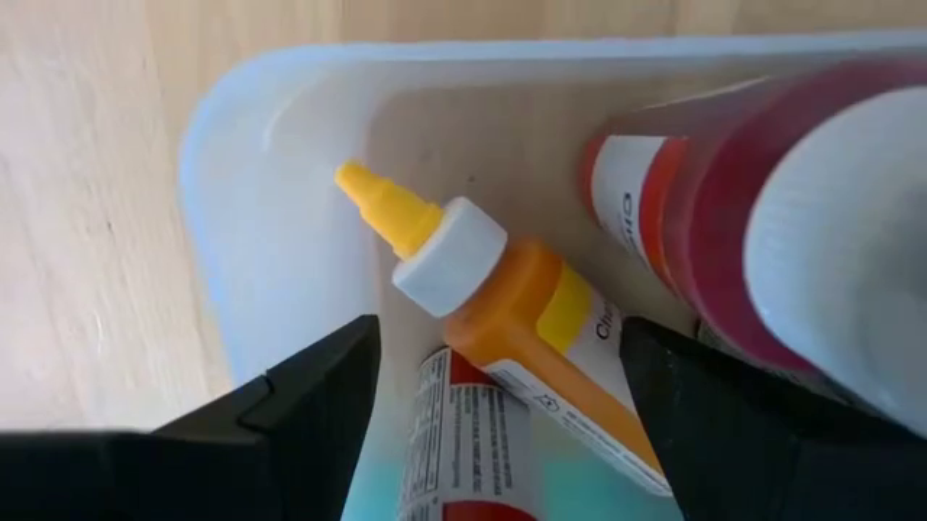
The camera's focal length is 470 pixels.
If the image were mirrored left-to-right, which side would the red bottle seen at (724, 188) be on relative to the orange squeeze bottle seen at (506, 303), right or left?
left
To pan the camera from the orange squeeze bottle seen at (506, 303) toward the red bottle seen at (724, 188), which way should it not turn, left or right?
left
